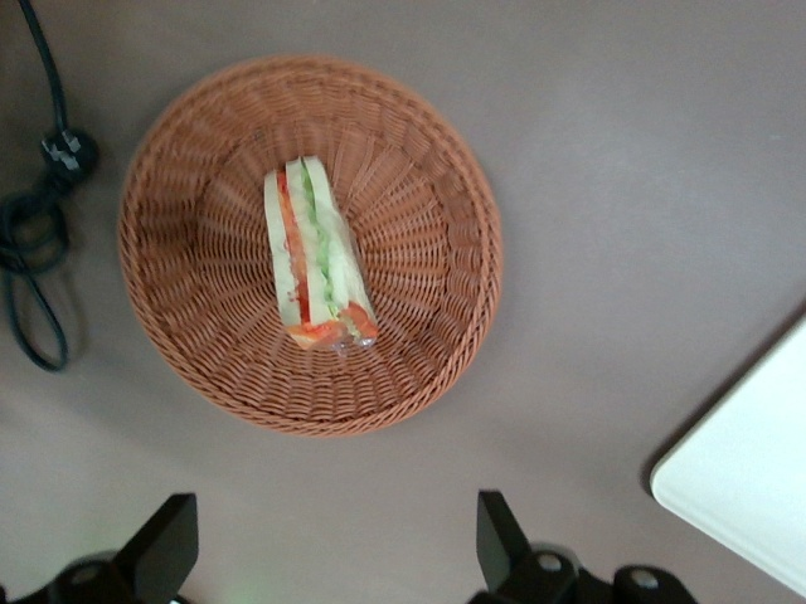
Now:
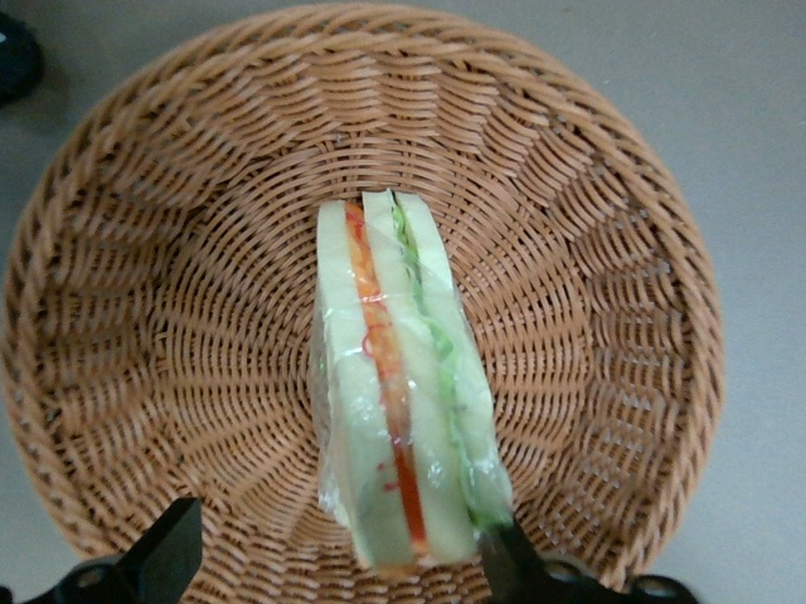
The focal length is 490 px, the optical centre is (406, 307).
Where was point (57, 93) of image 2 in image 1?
[109, 161]
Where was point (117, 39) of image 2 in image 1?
[129, 121]
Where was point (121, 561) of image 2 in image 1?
on the gripper
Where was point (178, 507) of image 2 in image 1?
on the gripper
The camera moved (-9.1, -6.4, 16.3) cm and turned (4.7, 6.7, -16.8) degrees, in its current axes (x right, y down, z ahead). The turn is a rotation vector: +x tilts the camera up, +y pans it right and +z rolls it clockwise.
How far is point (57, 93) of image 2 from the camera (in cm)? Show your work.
Match in image 1: (109, 161)
Lens distortion: small
With the camera's turn undone = (109, 161) rotated by (-4.7, -6.7, 16.8) degrees = (89, 103)
Parallax in x = 89 - 57 = 32 px
Pixels from centre = 89 - 406 = -317 px
Depth = (focal length * move right - pixels from centre * move ahead) / parallax = (490 * (-9.1) - (-317) * 16.3) / 32 = (-4459 - (-5167.1)) / 32 = 708.1 / 32 = 22.1 cm
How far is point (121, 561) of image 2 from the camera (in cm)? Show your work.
Match in image 1: it moves with the camera, so can't triangulate
Depth ~ 10.6 cm
